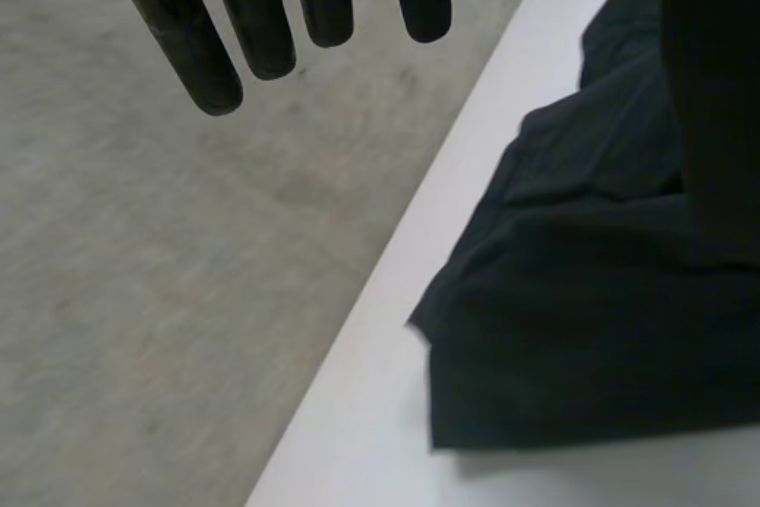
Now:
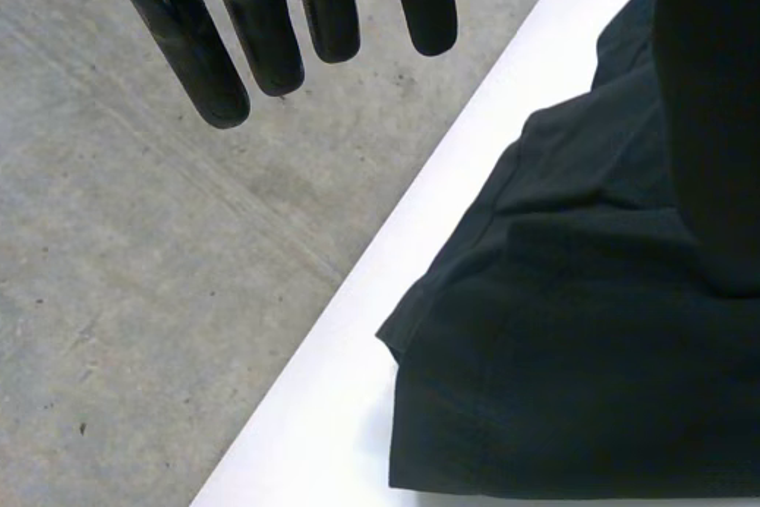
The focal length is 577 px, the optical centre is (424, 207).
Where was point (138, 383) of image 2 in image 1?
[195, 384]
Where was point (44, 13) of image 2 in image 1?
[73, 57]
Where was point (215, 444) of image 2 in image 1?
[270, 434]
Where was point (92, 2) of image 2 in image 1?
[114, 40]
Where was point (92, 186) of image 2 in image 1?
[134, 211]
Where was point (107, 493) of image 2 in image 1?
[180, 484]
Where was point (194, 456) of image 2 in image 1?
[252, 446]
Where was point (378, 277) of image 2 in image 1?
[403, 268]
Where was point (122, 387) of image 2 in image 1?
[182, 390]
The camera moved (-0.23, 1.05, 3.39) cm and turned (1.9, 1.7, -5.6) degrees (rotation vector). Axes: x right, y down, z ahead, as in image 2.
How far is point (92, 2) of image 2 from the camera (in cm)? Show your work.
In image 1: (114, 40)
Lens distortion: small
Without the rotation = (114, 40) rotated by (-1.9, -1.7, 5.6) degrees = (112, 28)
Parallax in y = 28 − 2 = 26 px
Pixels from centre = 28 − 207 = -179 px
Depth = (focal length × move down − pixels from centre × move ahead) / parallax = (577 × 1.05 − (-179) × 3.39) / 26 = (605.85 − (-606.81)) / 26 = 1212.66 / 26 = 46.6 cm
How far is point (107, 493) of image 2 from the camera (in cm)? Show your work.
In image 1: (180, 484)
Lens distortion: small
Without the rotation = (180, 484) rotated by (-1.9, -1.7, 5.6) degrees = (128, 485)
Parallax in x = 128 − 107 = 21 px
Pixels from centre = 128 − 424 = -296 px
Depth = (focal length × move right − pixels from centre × move ahead) / parallax = (577 × (-0.23) − (-296) × 3.39) / 21 = (-132.71 − (-1003.44)) / 21 = 870.73 / 21 = 41.5 cm
